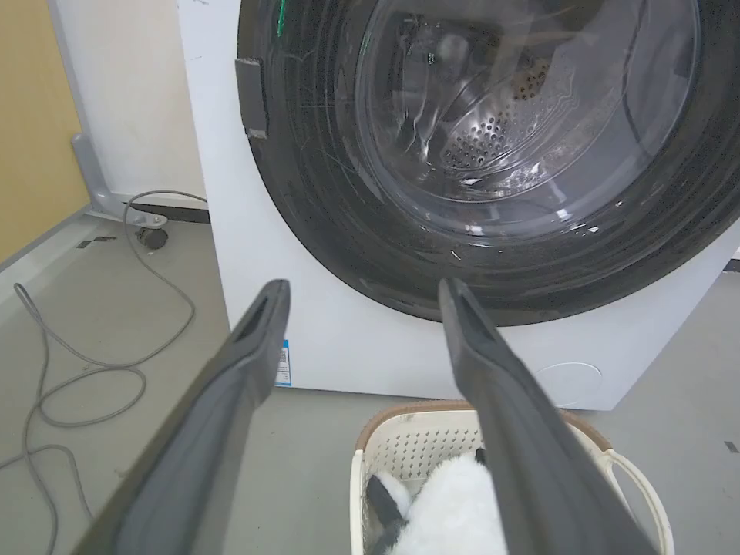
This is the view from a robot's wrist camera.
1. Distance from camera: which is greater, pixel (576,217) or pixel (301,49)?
pixel (576,217)
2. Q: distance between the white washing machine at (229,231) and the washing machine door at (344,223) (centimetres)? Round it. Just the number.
14
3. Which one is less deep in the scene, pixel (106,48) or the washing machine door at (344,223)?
washing machine door at (344,223)
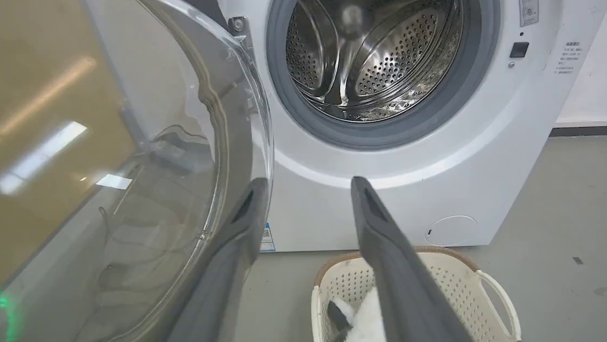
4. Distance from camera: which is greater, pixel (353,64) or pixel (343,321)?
pixel (353,64)
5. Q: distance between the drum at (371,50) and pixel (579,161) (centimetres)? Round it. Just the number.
85
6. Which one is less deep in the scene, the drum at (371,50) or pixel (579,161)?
drum at (371,50)
